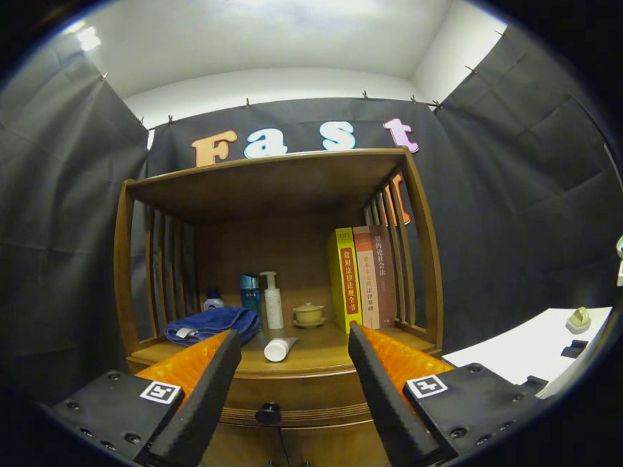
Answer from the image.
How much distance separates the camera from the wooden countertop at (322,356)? Around 37.4 centimeters.
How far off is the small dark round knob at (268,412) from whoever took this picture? Around 26.8 centimeters.
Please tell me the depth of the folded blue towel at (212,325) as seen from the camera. Around 44.3 centimeters.
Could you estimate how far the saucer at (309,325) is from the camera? Around 59.4 centimeters.
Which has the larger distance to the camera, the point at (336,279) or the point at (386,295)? The point at (336,279).
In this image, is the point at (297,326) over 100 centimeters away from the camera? No.
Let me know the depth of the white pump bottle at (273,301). Around 63.8 centimeters.
